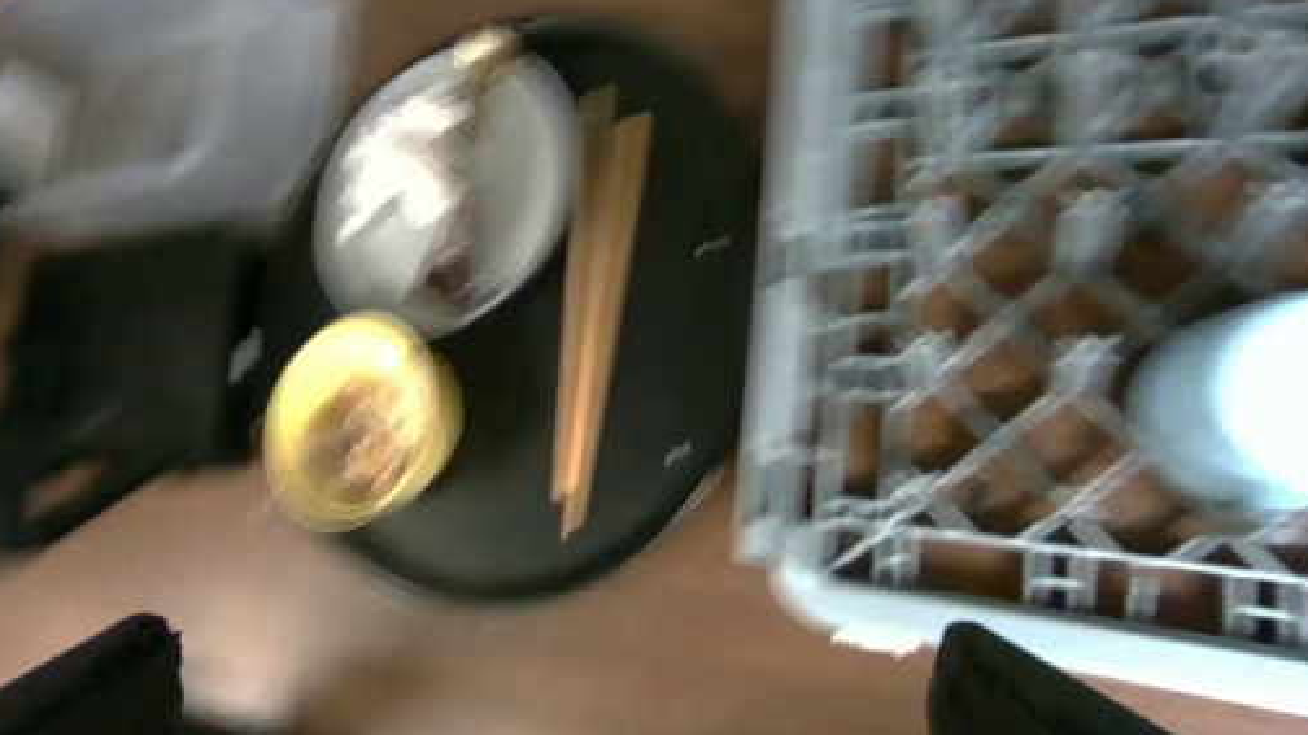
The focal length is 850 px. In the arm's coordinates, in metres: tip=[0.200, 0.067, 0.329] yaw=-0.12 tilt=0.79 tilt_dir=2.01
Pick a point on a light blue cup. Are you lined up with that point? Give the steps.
Light blue cup: pixel (1272, 396)
Spot straight below the gripper: (895, 571)
Error right in the image ≈ 0.121 m
Error up in the image ≈ 0.057 m
Image right, in the arm's axes = (cos(yaw), sin(yaw)) = (cos(-0.12), sin(-0.12)) = (0.993, -0.120)
Image up, in the arm's axes = (-sin(yaw), cos(yaw)) = (0.120, 0.993)
Move = error right × image right + error up × image up = 0.121 × (0.993, -0.120) + 0.057 × (0.120, 0.993) = (0.127, 0.042) m
Goal = tip + move = (0.200, 0.067) + (0.127, 0.042) = (0.327, 0.109) m
Distance to move = √(0.127² + 0.042²) = 0.134 m
Lined up (within 0.02 m)? 0.134 ≥ 0.02, so no
